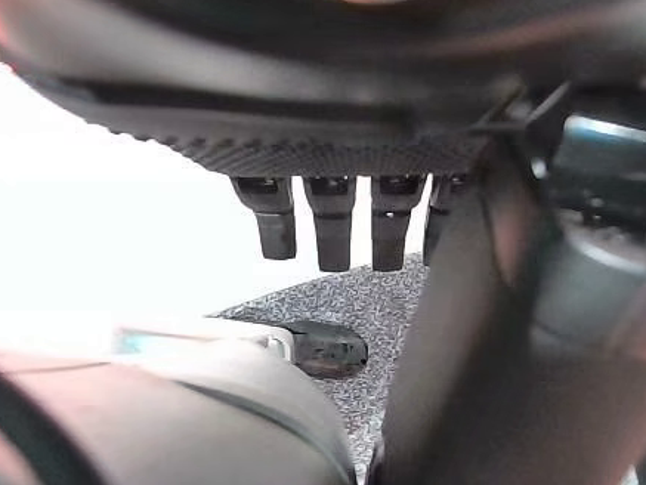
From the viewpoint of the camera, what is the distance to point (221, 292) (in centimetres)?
61.9

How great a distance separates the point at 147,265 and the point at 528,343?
24.79 inches

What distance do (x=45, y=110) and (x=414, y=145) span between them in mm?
754

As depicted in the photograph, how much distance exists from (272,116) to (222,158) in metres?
0.03

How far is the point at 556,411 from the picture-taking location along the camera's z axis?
0.201 feet

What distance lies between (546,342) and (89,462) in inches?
2.41

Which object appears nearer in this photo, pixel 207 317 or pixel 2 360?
pixel 2 360

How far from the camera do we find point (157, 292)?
2.048ft

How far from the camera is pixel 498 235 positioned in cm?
6.1

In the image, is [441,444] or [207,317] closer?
[441,444]

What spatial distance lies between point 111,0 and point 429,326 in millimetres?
64

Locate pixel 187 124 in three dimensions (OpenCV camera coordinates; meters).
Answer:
(-0.020, -0.017, 0.070)

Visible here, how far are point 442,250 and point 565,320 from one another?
26 mm

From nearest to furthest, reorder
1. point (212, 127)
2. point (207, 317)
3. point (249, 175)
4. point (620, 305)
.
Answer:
point (620, 305)
point (212, 127)
point (249, 175)
point (207, 317)

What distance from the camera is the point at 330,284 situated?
608 millimetres

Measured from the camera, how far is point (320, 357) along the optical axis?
55.7 centimetres

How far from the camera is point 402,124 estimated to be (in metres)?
0.06

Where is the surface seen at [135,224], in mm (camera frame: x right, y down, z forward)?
(-251, -22, 641)

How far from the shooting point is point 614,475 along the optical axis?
2.68 inches

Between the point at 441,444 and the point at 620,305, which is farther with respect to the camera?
the point at 441,444

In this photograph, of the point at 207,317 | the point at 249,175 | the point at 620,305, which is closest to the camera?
the point at 620,305

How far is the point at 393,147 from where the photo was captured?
0.235 ft

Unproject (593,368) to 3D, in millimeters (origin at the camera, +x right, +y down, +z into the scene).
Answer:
(36, 17, 56)
